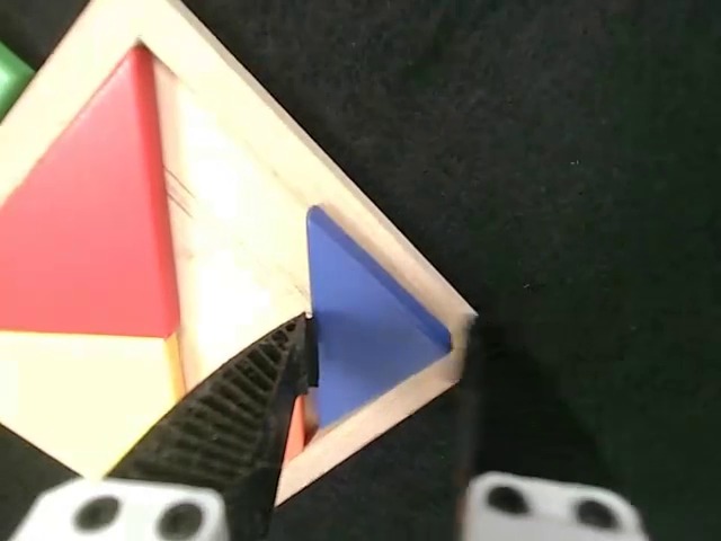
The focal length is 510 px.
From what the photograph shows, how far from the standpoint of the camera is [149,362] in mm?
141

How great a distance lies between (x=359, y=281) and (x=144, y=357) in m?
0.064

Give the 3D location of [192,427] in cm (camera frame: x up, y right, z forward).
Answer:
(-3.0, -2.9, 9.3)

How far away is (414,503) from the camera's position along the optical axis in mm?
168

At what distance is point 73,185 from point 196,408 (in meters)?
0.061

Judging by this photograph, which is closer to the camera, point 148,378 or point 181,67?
point 181,67

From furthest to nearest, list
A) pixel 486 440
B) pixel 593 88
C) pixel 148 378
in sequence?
1. pixel 148 378
2. pixel 593 88
3. pixel 486 440

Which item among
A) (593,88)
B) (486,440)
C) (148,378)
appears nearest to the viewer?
(486,440)

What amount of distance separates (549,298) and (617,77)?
0.180 feet

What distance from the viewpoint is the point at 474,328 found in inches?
5.04

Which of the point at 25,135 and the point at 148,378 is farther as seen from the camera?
the point at 148,378

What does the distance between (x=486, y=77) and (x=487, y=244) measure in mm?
40

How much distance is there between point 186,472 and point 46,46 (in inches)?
3.67

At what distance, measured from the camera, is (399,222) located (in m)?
0.126

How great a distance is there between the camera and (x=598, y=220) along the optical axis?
0.410ft

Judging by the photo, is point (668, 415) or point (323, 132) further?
point (668, 415)

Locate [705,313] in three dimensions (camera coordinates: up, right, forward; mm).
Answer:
(-14, 94, 136)

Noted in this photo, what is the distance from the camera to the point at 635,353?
5.59 inches

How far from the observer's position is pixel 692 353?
5.59 inches

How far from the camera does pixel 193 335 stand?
14.0 centimetres

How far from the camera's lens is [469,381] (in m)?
0.107

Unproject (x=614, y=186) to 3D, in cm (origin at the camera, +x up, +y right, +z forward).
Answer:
(1.8, 6.1, 12.1)

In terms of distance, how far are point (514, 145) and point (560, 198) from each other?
1.8 cm
